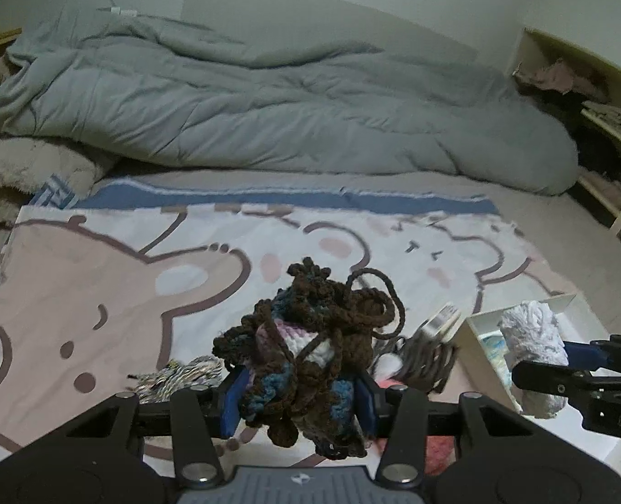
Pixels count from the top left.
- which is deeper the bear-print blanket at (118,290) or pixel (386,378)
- the bear-print blanket at (118,290)
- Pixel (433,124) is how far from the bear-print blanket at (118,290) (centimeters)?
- 80.8 centimeters
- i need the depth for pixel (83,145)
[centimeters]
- 51.1 centimeters
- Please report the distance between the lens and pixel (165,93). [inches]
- 22.3 inches
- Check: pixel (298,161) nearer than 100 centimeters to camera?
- yes
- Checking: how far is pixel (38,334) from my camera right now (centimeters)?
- 28.3 centimeters
